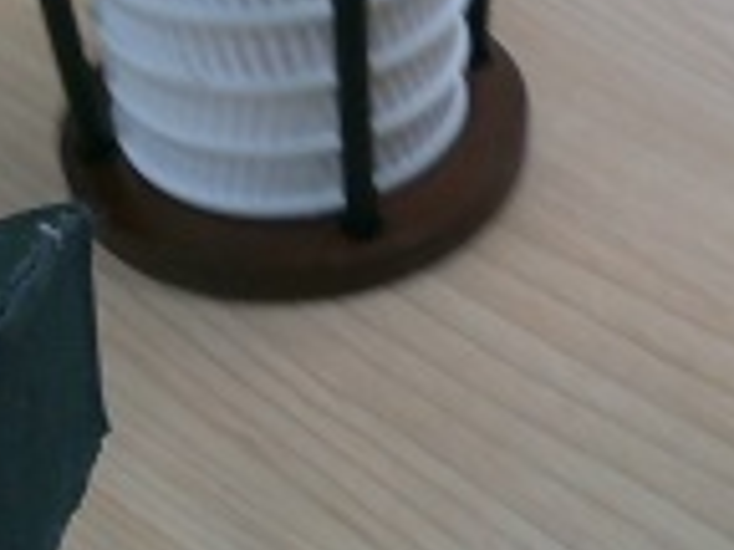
**How far off is the point at (558, 425) from whoever took this picture? No need to be exact.**
20 cm.

**How far off is the point at (675, 537) from whoever took this picture? No need to be exact.**
18 cm.

**How far off is the point at (558, 241) from whoever took this picture? No need to be exact.**
23 cm.

**How far off is the point at (379, 129) from whoever took this picture? No need to be exact.**
21 cm.

**How far off is the point at (568, 328) from whoever took this picture? No need to be exact.**
22 cm.

**How far off is the point at (349, 185) from whoever took this picture? No need to be exact.**
21 cm.

**Camera distance of the point at (471, 511)? No need to be exact.**
19 cm.

